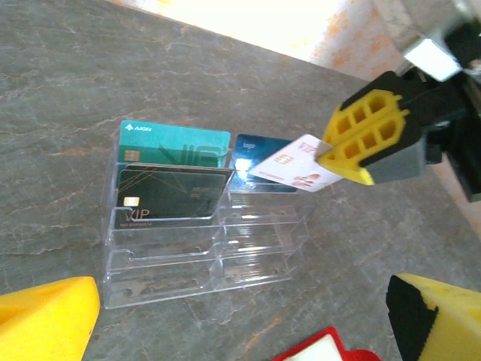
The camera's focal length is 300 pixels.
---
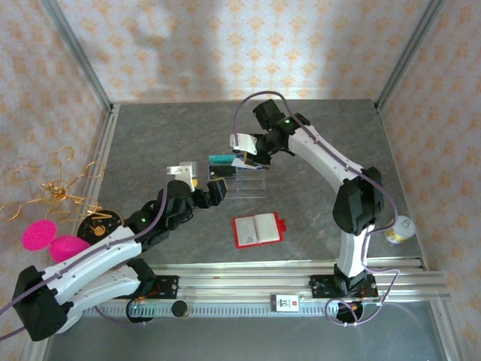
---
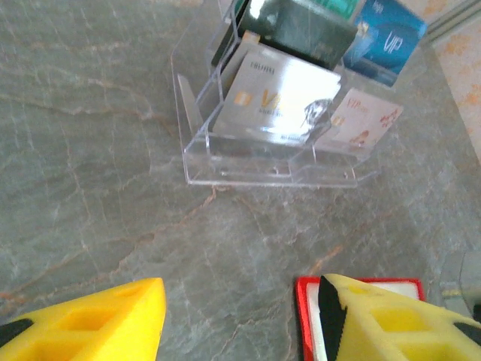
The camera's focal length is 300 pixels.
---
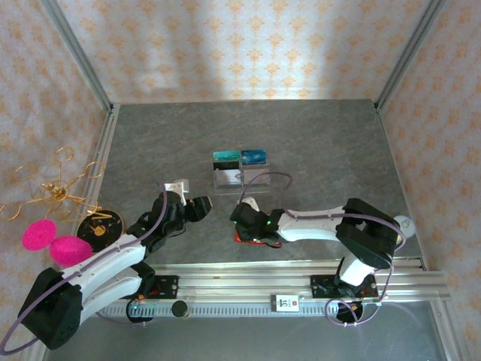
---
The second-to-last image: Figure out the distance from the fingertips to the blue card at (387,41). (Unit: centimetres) 23.5
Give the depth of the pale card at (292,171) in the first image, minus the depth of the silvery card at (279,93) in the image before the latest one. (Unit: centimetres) 3.5
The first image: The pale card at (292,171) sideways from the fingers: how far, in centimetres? right 3.8
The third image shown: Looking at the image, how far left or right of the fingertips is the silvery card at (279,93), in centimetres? right 2.4
